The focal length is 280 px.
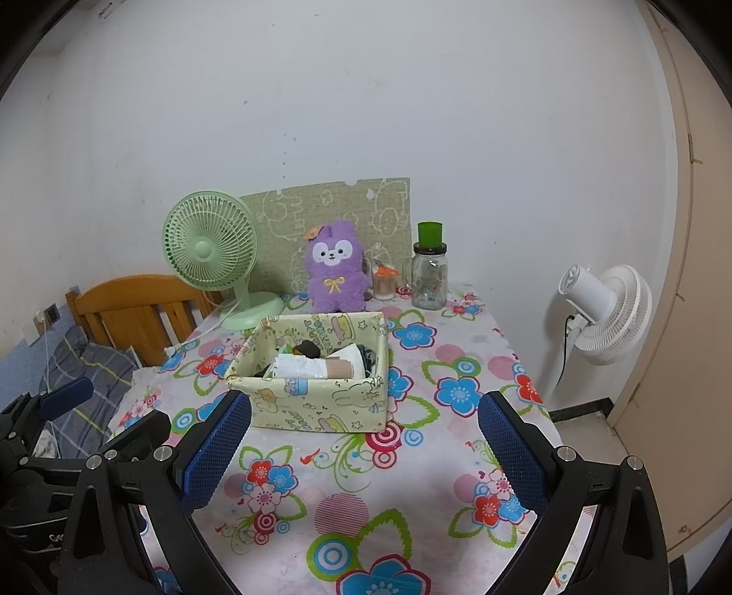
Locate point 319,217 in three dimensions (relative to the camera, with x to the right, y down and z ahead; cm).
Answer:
(-11.0, -23.8, 66.7)

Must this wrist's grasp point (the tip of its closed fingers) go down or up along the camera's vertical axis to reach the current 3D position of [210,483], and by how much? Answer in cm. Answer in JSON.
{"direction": "down", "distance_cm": 1.8}

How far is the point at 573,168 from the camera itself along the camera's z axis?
0.54 metres

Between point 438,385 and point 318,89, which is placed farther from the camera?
point 318,89

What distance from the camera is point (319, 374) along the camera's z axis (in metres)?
0.33

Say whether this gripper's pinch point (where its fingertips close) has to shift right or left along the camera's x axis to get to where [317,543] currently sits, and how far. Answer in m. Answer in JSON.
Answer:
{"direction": "left", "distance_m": 0.048}

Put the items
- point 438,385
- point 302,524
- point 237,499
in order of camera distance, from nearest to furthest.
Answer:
point 302,524 → point 237,499 → point 438,385

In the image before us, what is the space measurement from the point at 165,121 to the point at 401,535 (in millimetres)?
1030

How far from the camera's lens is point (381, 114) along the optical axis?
53.7 centimetres

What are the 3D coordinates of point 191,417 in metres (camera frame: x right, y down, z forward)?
(-0.279, 0.168, 0.372)

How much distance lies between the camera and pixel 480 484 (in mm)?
255

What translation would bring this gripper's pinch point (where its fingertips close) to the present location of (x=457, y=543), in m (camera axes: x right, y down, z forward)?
(0.092, 0.192, 0.069)

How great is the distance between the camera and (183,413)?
37.8 centimetres

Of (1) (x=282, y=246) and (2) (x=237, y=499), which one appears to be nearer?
(2) (x=237, y=499)

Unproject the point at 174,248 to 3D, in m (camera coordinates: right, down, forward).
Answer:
(-0.392, -0.134, 0.475)

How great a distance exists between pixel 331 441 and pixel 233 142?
0.71m

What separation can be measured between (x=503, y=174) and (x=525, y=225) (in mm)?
151

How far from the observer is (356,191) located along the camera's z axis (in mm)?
633

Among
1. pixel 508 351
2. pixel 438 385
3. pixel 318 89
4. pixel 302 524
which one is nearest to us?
pixel 302 524

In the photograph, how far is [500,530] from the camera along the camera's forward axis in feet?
0.65

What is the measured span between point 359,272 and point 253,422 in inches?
15.64

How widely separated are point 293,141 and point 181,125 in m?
0.36

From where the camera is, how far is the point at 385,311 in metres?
0.63

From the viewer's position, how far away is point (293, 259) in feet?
2.37

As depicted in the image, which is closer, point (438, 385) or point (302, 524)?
point (302, 524)

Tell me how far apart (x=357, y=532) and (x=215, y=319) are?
2.026 feet

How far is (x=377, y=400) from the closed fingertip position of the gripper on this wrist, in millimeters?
187
